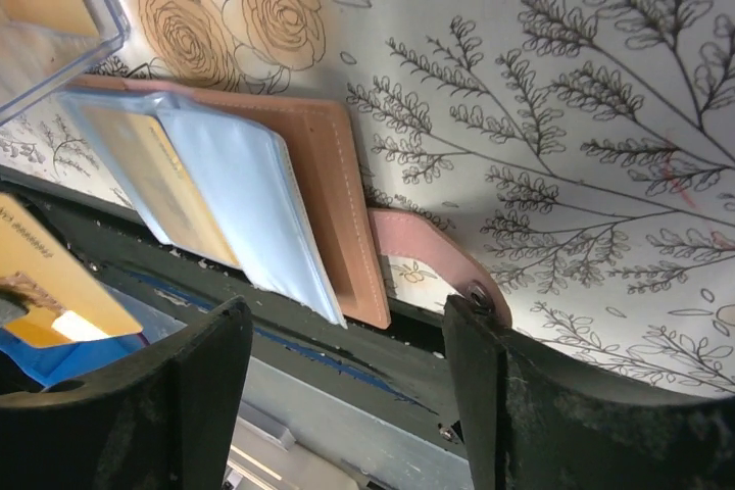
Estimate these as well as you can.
**Question:** how far do I still have to push forward to be even with the card holder located at (345, 195)
**Answer:** Approximately 23mm.

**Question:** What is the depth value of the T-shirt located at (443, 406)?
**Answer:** I don't see the T-shirt anywhere in the frame.

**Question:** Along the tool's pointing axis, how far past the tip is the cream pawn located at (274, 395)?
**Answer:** I'd need a view that shows the cream pawn, and this one doesn't.

